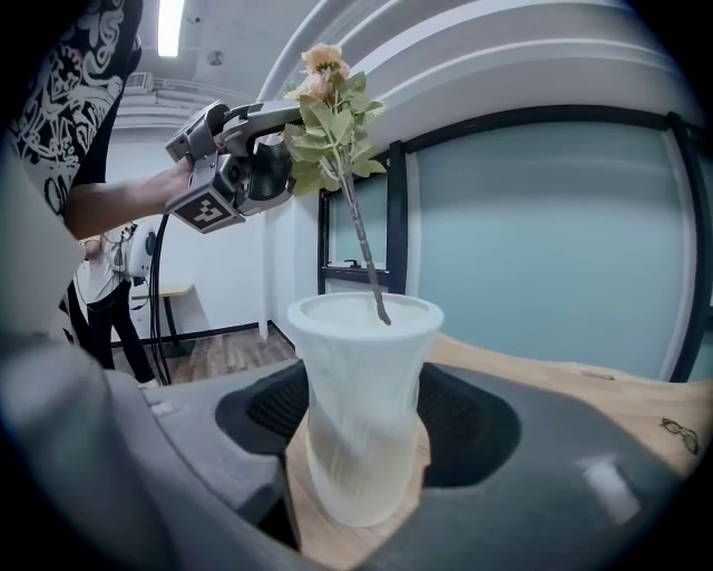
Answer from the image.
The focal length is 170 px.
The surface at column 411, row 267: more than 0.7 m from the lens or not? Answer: yes
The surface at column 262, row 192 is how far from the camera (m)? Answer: approximately 0.150 m
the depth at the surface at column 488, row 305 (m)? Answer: approximately 0.738 m
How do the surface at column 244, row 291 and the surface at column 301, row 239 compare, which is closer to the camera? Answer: the surface at column 301, row 239
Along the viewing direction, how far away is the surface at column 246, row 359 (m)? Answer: approximately 1.519 m
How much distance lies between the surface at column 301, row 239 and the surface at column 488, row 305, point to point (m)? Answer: approximately 1.609 m
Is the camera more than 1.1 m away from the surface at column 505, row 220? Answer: no
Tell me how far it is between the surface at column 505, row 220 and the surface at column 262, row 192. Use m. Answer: approximately 0.977 m
